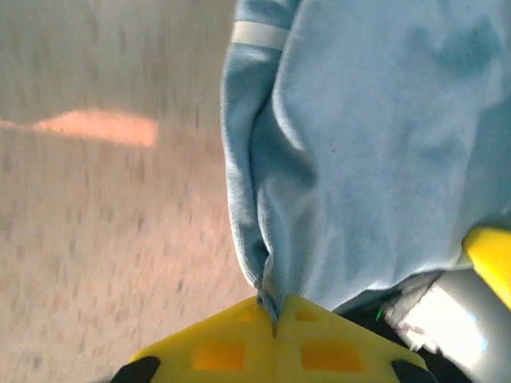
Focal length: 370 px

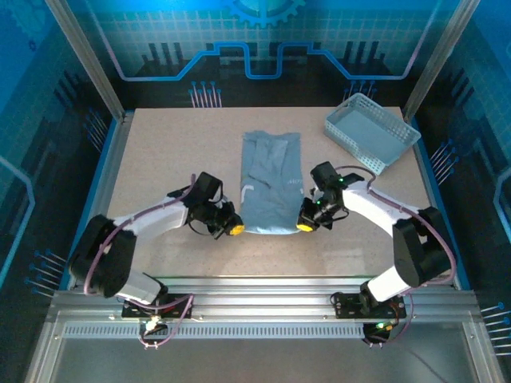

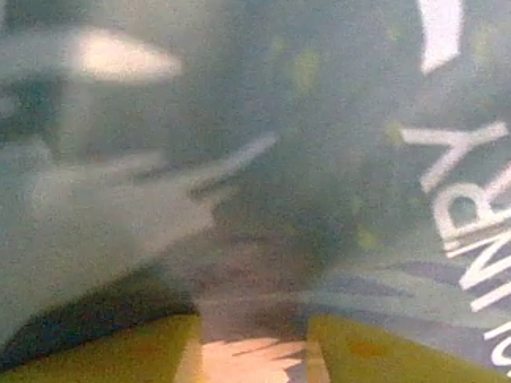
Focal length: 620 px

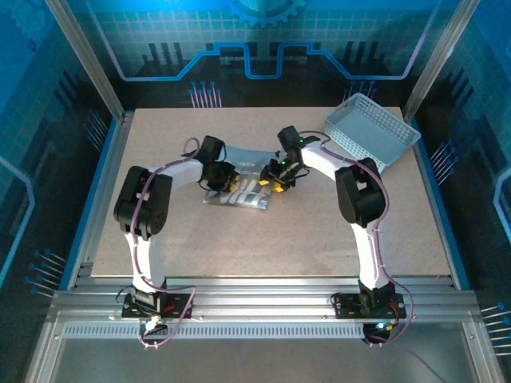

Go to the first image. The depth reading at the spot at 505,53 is 17.9 centimeters.
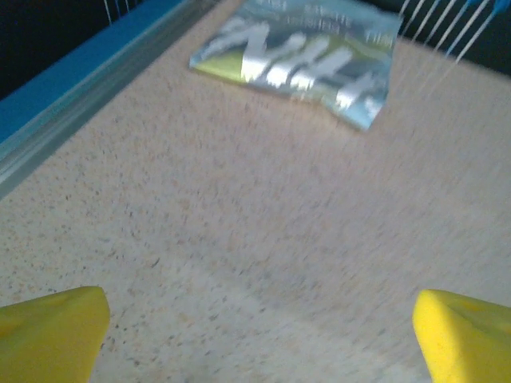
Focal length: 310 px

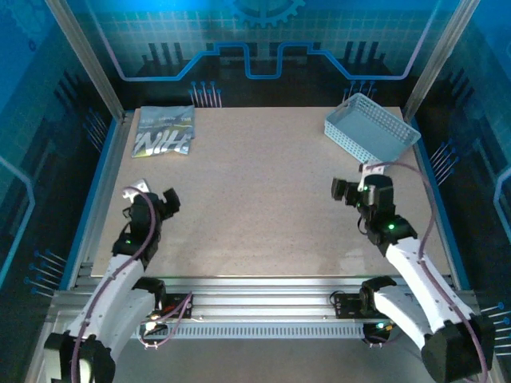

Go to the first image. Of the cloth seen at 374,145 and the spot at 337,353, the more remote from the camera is the cloth seen at 374,145.
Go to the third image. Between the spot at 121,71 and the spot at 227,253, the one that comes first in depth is the spot at 121,71.
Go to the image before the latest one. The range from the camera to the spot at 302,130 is 33.3 centimeters.
